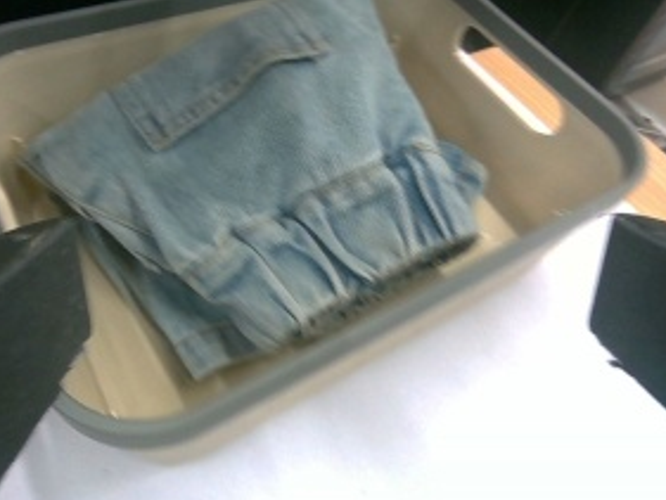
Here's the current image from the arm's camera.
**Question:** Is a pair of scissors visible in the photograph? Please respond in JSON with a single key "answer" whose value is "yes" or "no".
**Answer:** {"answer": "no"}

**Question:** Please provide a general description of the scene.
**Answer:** A folded light blue denim garment with a gathered, elasticated section lies inside a beige plastic basket with a grey rim. The basket rests partly over a white surface, and a wooden surface is visible at the upper right. Dark gripper fingers appear at the left and right edges of the view.

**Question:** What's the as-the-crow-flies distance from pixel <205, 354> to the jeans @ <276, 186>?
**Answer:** 7.8 cm

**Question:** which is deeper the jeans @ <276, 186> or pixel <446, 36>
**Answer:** pixel <446, 36>

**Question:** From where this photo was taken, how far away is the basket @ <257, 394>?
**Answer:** 15.0 cm

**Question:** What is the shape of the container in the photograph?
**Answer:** Rectangular with rounded corners

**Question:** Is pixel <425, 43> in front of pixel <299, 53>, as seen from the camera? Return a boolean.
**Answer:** false

